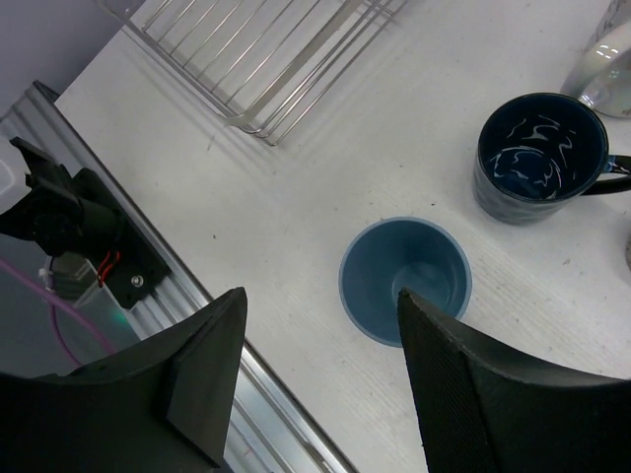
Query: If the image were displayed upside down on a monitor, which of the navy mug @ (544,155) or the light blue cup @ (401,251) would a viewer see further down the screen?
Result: the navy mug
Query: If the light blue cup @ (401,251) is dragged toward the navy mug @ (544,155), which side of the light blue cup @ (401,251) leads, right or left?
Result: right
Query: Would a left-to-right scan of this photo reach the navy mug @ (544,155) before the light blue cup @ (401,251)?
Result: no
